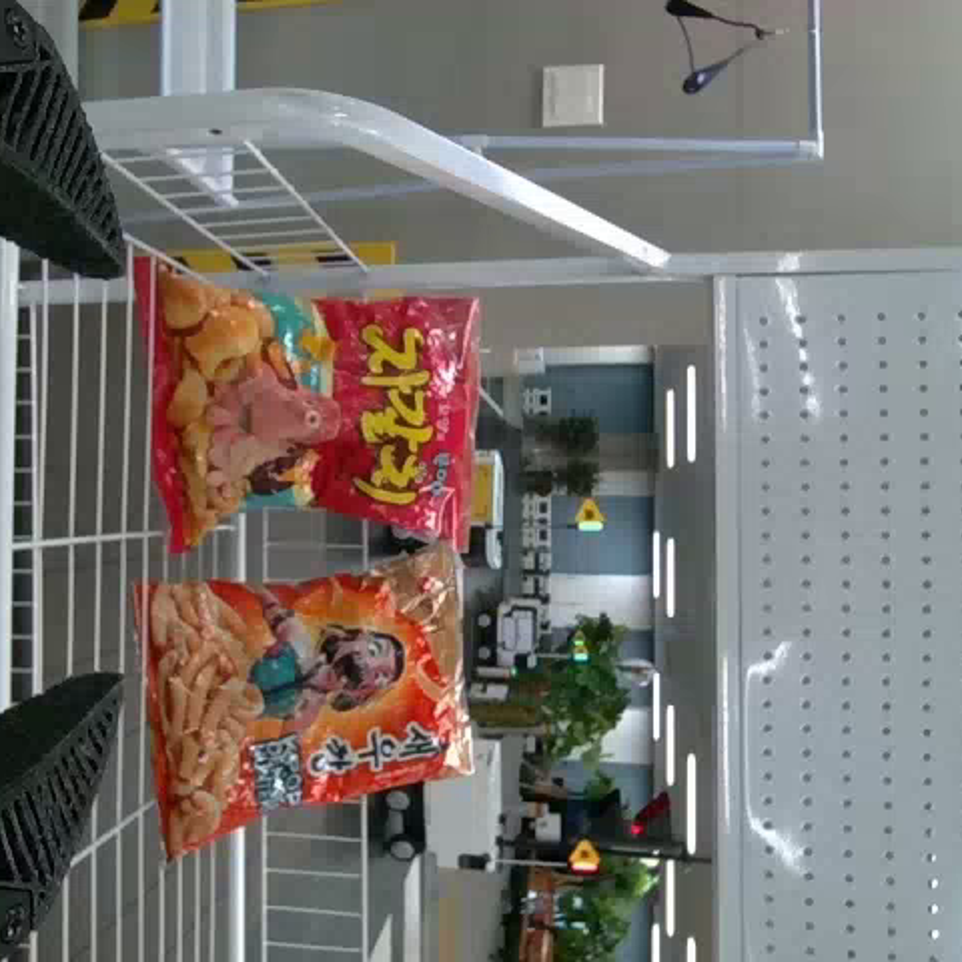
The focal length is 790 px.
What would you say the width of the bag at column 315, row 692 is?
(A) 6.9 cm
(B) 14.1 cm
(B) 14.1 cm
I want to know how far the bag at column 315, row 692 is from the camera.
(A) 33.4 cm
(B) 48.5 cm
(B) 48.5 cm
